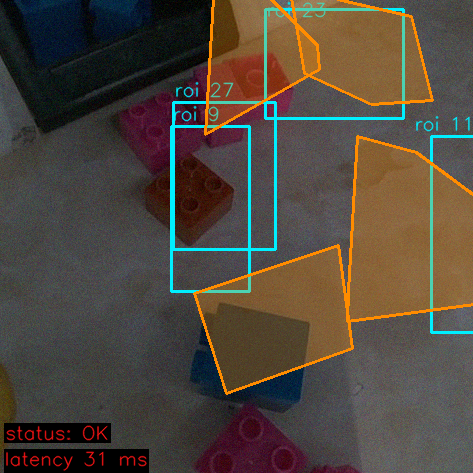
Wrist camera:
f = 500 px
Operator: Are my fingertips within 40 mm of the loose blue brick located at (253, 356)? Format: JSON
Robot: {"answer": false}
